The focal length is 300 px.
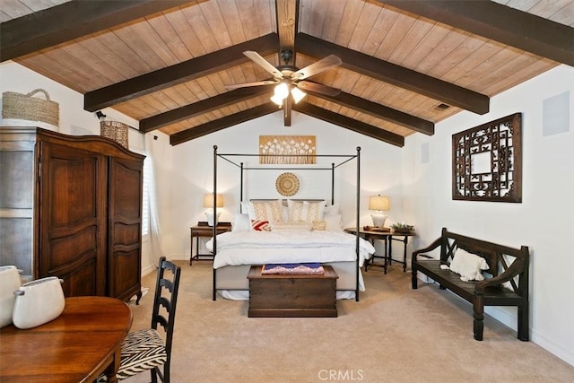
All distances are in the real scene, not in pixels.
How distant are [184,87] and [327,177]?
3.30 metres

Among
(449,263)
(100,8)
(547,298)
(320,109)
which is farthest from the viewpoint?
(320,109)

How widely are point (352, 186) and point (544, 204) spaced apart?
369cm

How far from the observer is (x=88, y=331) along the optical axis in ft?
4.45

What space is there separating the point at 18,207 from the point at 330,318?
2.99 meters

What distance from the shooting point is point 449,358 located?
8.46 ft

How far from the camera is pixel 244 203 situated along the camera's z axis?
568 cm

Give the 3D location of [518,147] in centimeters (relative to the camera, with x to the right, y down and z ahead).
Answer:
(235, -44, 306)

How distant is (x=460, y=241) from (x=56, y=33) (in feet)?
15.5

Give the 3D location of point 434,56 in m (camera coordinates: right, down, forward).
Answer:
(1.50, -1.38, 3.07)

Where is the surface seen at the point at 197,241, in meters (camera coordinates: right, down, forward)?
(-1.78, 1.00, 6.03)

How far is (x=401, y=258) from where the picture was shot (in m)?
6.17

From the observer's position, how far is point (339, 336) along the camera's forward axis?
2.95m

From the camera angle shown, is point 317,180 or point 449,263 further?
point 317,180

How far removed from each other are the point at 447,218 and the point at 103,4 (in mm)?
4673

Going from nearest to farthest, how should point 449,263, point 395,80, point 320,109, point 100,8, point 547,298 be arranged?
point 100,8 → point 547,298 → point 395,80 → point 449,263 → point 320,109

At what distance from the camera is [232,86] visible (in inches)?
132

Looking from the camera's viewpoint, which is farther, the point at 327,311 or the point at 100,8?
the point at 327,311

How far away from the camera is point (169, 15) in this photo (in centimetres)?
264

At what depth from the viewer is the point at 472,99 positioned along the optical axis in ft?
11.6

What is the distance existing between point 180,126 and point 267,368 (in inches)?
185

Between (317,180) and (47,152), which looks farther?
(317,180)

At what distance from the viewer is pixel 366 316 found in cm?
345
